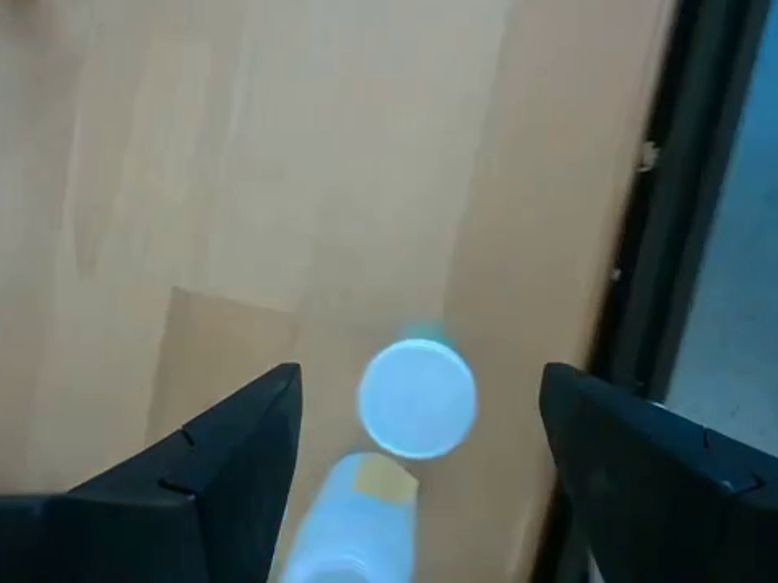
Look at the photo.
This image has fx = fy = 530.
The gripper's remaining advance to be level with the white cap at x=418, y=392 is 0.2 inches.
